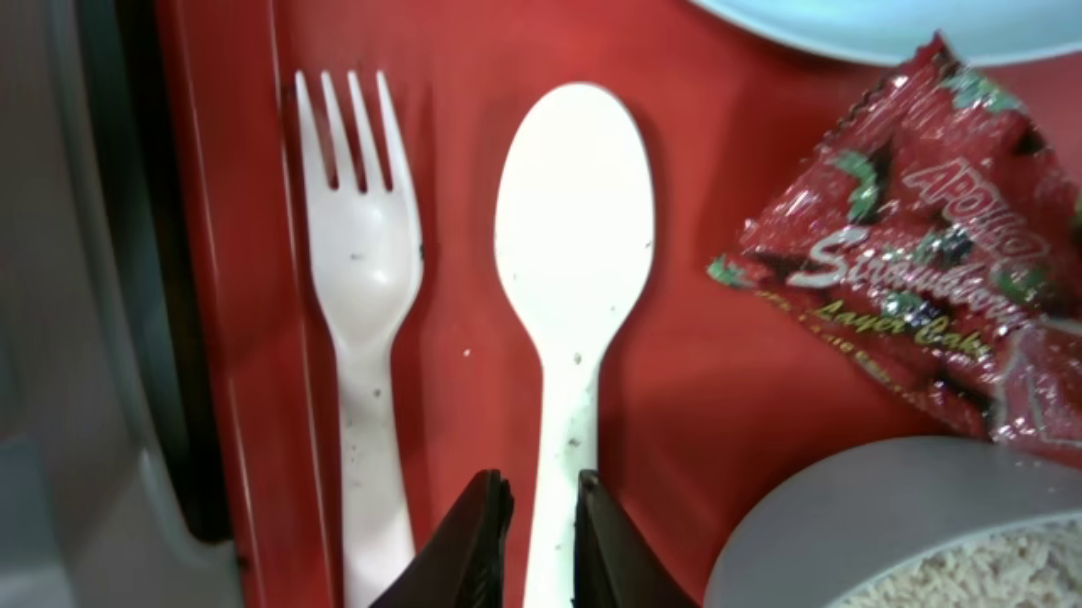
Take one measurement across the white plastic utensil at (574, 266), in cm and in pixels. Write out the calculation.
Physical size ~ 9.3 cm
Edge pixels: (574, 85), (574, 505)
Size in pixels = 505 - 85 = 420 px
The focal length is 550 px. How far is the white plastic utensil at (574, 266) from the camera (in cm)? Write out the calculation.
Distance from the camera = focal length * physical size / size in pixels = 550 * 9.3 / 420 = 12.2 cm
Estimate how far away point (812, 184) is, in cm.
10.5
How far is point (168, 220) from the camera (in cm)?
10.7
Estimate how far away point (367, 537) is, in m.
0.134
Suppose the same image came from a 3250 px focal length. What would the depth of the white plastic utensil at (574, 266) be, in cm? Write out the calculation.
Distance from the camera = focal length * physical size / size in pixels = 3250 * 9.3 / 420 = 72.0 cm
